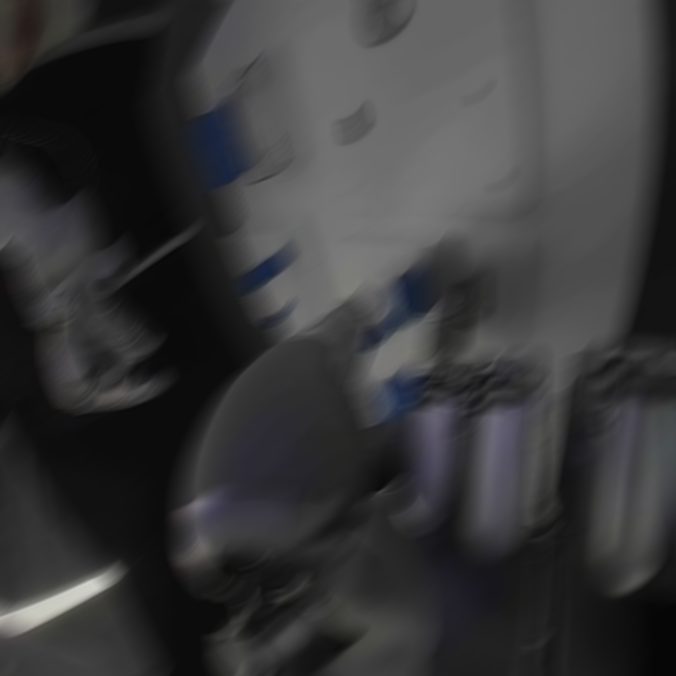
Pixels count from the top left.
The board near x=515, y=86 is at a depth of 7.0 cm.
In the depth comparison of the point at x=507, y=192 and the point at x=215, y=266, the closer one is the point at x=507, y=192.
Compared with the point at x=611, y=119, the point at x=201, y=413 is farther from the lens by 145.0 cm.
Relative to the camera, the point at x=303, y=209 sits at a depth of 22.3 cm.
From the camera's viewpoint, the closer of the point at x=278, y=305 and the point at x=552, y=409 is the point at x=552, y=409.
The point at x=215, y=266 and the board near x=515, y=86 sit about 56.6 cm from each other.
